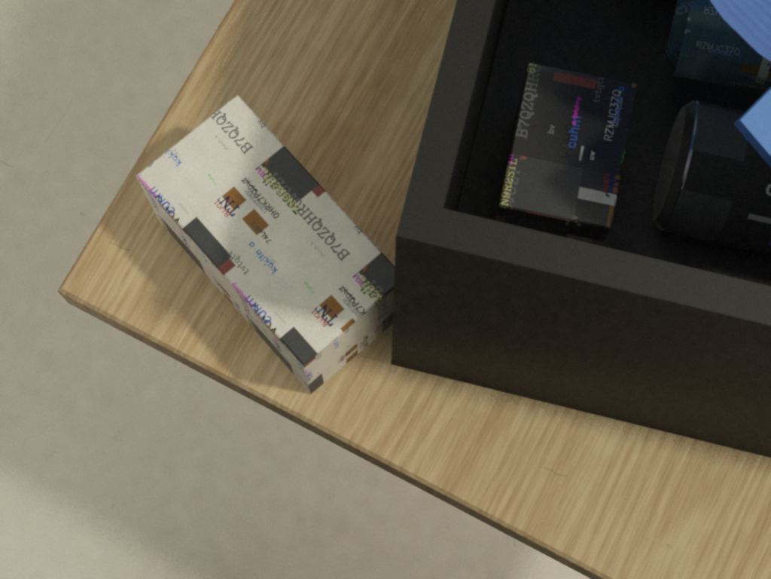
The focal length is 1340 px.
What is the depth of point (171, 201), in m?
0.625
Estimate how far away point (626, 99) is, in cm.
63.6
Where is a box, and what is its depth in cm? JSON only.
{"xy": [272, 242], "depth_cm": 62.0}
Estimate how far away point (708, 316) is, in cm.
46.6
